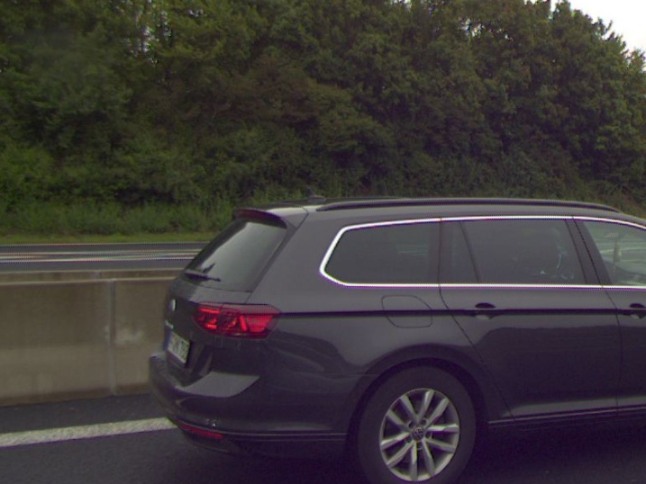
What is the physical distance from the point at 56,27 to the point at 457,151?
59.0ft

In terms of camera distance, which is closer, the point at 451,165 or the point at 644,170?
the point at 451,165

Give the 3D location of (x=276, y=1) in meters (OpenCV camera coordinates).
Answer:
(-1.99, -10.42, 40.50)

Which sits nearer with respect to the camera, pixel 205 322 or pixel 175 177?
pixel 205 322

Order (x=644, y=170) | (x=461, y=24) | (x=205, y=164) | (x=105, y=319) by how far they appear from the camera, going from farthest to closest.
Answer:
(x=644, y=170), (x=461, y=24), (x=205, y=164), (x=105, y=319)

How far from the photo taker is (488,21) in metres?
45.3

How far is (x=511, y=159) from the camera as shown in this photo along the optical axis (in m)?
44.0

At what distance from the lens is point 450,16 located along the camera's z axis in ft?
142

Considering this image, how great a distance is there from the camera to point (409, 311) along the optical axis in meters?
4.33

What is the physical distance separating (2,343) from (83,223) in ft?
89.8

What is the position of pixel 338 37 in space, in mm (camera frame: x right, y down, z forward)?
(766, -9104, 41240)

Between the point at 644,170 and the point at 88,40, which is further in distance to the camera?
the point at 644,170

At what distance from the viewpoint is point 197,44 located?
37.3m

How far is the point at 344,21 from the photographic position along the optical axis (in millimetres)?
42324

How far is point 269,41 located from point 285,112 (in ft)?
11.9

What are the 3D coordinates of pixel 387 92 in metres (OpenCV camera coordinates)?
(3.01, -6.67, 40.80)

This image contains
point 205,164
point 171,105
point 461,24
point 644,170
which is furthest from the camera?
point 644,170

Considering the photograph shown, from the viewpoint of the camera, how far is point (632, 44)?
2086 inches

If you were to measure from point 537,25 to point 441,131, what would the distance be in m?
10.5

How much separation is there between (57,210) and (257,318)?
30180mm

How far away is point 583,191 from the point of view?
45.7 m

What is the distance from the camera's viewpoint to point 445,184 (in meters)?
41.5

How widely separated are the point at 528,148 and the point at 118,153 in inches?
811
